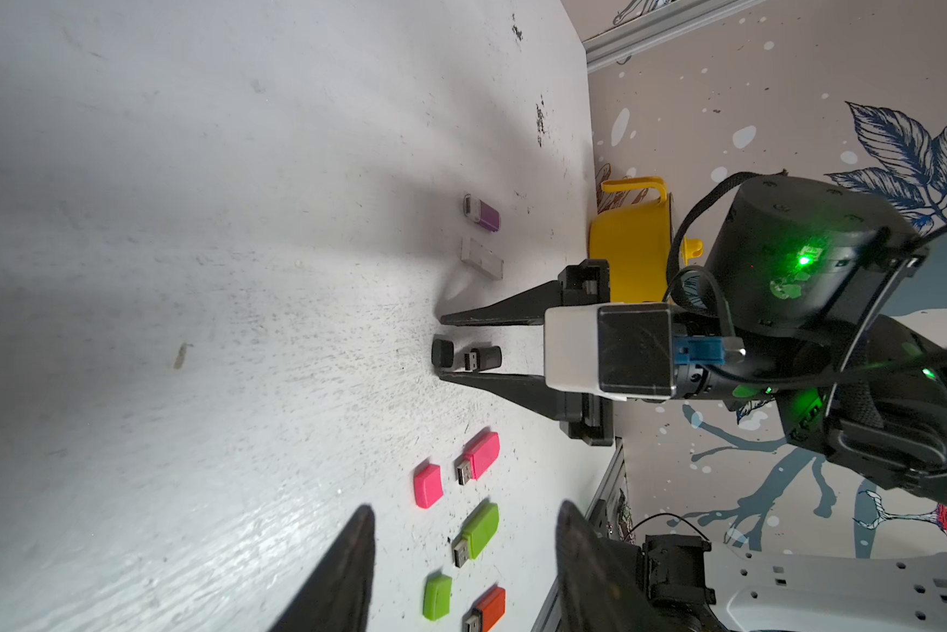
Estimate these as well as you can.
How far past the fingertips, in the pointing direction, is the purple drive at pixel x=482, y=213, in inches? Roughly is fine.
About 9 inches.
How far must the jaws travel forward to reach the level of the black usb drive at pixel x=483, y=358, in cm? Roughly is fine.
About 17 centimetres.
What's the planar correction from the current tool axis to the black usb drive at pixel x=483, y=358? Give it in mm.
Right 15 millimetres, down 70 millimetres.
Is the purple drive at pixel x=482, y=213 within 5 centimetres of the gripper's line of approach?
Yes.
